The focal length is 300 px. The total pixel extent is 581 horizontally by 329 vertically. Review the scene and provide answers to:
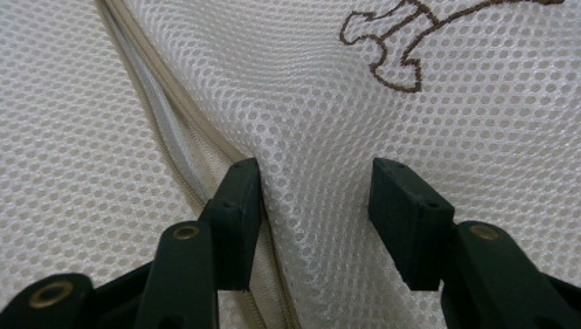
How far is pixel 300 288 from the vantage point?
0.094m

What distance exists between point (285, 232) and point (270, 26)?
106 mm

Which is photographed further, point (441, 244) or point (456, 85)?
point (456, 85)

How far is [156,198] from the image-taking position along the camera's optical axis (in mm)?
106

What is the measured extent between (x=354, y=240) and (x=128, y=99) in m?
0.106

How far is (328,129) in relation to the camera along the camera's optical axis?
10.9 centimetres

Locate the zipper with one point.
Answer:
(165, 89)

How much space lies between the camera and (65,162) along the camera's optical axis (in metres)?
0.110

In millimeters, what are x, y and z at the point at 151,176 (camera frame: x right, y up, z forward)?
(-50, -4, 108)

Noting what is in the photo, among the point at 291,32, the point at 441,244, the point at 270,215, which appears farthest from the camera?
the point at 291,32

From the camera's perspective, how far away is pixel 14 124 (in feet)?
0.377

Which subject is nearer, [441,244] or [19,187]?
[441,244]

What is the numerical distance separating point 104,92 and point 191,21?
1.86 inches

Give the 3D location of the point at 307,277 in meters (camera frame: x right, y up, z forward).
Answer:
(0.006, -0.035, 0.094)

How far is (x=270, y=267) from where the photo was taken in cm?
10.0

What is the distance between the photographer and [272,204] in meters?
0.099

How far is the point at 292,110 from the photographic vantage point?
10.5cm

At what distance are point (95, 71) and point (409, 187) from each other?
0.446 feet
